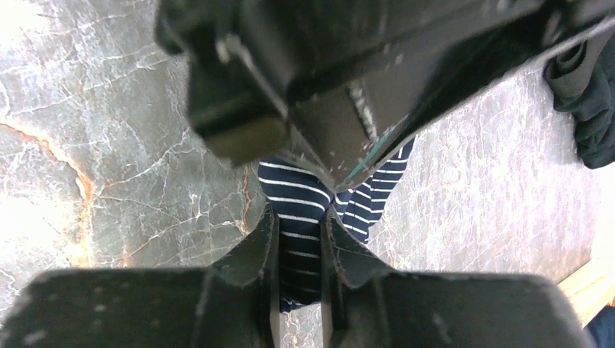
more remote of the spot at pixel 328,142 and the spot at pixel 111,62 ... The spot at pixel 111,62
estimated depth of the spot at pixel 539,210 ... 36 cm
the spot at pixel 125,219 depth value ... 13 cm
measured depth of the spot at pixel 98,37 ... 11 cm
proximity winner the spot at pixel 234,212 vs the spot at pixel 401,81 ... The spot at pixel 401,81
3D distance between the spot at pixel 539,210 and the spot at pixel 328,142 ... 38 cm
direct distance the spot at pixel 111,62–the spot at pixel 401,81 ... 10 cm
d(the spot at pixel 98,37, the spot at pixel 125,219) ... 7 cm
